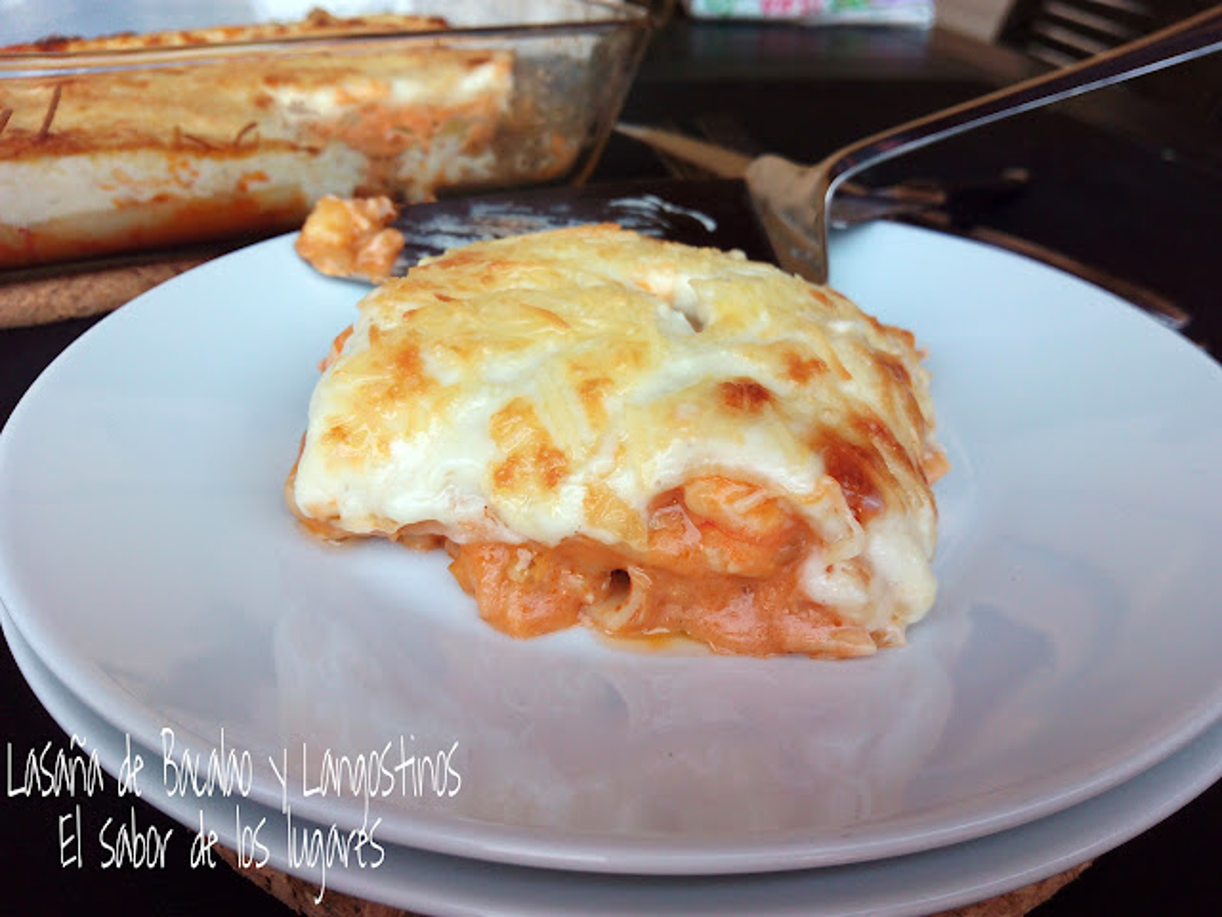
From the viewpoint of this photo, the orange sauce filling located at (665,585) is 292 mm away.
